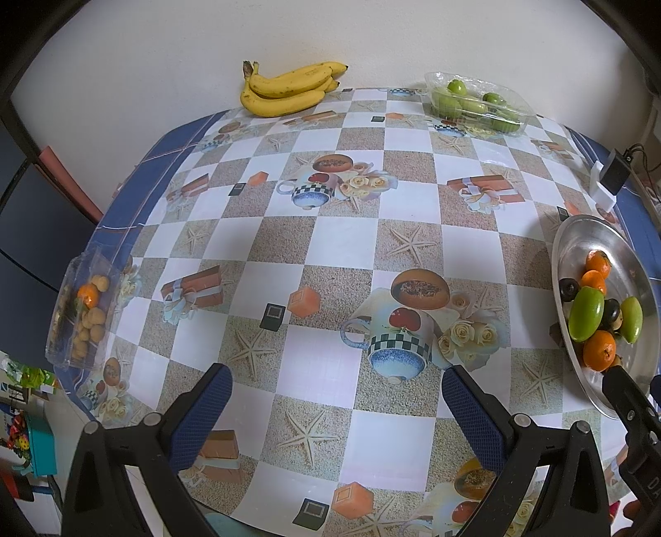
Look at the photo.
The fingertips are 2.9 inches off the table.
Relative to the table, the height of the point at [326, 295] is 0.0 inches.
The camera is 8.1 inches above the table.
